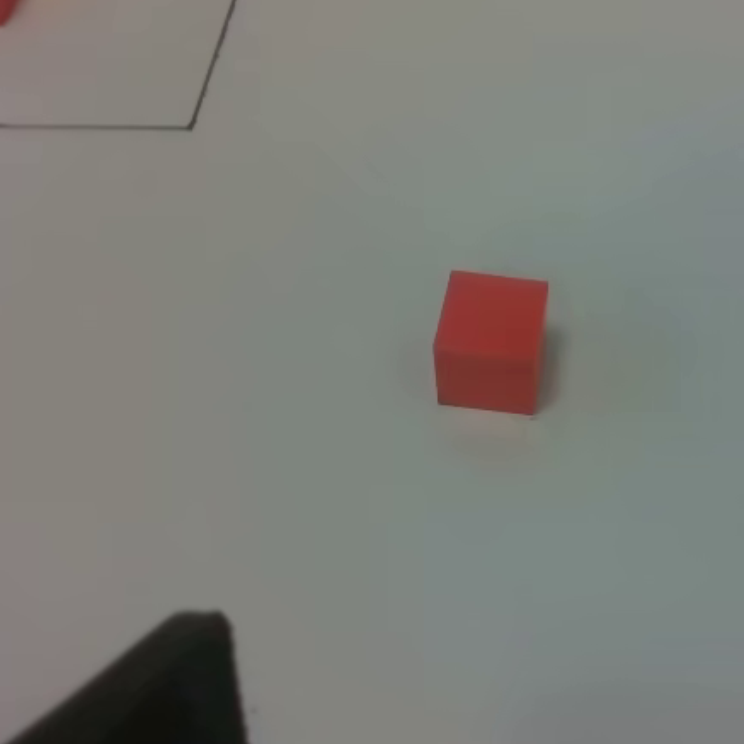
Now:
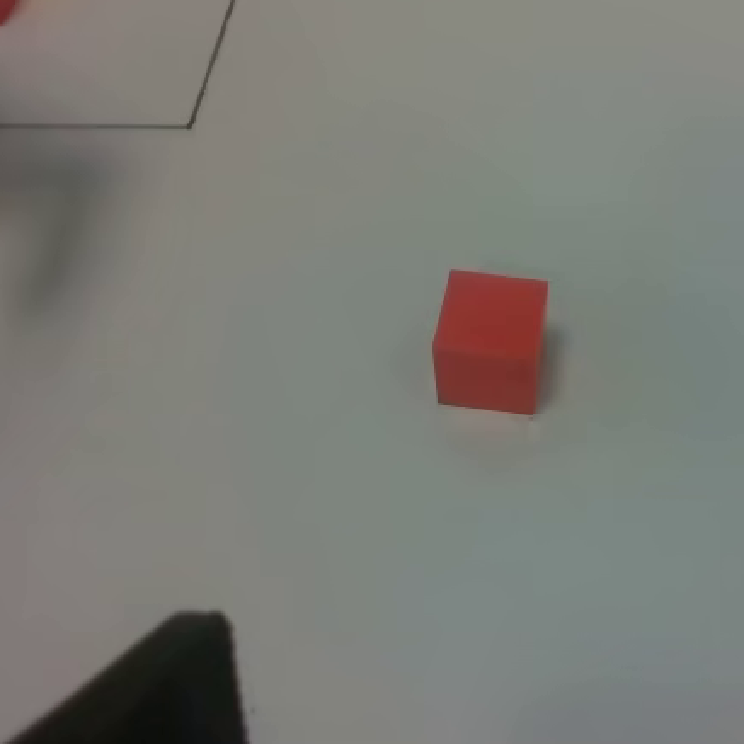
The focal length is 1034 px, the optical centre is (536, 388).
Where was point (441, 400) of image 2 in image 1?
[442, 401]
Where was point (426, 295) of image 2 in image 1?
[426, 296]
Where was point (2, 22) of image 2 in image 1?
[2, 23]
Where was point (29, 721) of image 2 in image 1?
[31, 721]
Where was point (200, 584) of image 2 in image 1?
[200, 585]
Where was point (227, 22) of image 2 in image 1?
[227, 23]
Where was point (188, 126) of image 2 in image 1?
[189, 127]
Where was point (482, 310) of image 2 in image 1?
[483, 311]
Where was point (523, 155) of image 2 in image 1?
[523, 156]
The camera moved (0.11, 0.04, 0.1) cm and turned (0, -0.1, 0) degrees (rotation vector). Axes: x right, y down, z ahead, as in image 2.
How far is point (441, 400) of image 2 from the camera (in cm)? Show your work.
In image 1: (442, 401)
Lens distortion: small
Without the rotation = (442, 401) rotated by (0, 0.1, 0) degrees = (444, 401)
Parallax in x = 444 - 441 = 3 px, too small to triangulate
Estimated depth ≈ 41.8 cm
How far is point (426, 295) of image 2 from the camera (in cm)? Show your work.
In image 1: (426, 296)
Lens distortion: small
Without the rotation = (426, 296) rotated by (0, 0.1, 0) degrees = (428, 296)
Parallax in x = 428 - 426 = 2 px, too small to triangulate
Estimated depth ≈ 45.6 cm
